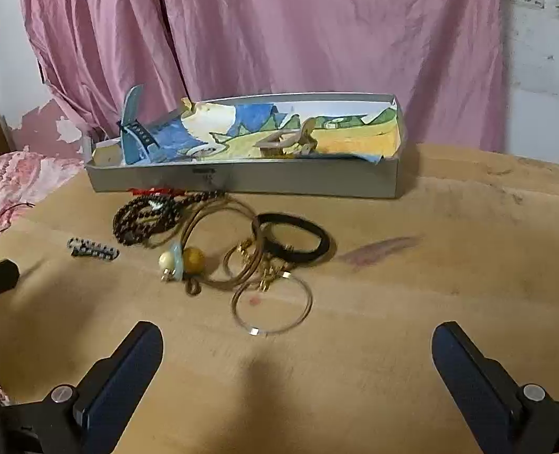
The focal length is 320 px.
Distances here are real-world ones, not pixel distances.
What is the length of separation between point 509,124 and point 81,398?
1.026 metres

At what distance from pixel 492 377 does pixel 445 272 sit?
12.3cm

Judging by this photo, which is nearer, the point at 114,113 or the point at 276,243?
the point at 276,243

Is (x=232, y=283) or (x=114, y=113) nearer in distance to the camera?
(x=232, y=283)

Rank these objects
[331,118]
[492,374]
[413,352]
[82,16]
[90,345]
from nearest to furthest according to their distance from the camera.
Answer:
1. [492,374]
2. [413,352]
3. [90,345]
4. [331,118]
5. [82,16]

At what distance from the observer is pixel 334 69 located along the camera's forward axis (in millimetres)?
799

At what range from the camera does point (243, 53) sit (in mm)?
868

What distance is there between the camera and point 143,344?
0.296 feet

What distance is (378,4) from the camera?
0.633m

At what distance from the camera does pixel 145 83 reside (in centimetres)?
82.2

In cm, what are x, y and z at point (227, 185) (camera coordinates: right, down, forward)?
(-4.7, -3.7, 28.6)

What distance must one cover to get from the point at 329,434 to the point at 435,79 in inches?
33.27

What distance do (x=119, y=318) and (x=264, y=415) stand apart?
0.374 feet

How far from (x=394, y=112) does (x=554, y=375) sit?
0.345 m

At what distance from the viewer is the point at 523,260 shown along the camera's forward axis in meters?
0.172

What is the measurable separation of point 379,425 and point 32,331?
0.230 meters

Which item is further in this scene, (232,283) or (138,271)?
(138,271)

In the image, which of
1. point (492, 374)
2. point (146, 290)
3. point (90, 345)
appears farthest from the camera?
point (146, 290)

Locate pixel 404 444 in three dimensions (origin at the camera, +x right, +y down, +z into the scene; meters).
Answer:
(0.050, 0.089, 0.103)

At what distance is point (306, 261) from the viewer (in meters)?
0.197

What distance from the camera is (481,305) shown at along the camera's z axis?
0.152 metres

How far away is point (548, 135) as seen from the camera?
26.67 inches

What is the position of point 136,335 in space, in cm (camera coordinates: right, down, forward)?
(-4.5, 3.4, 9.1)
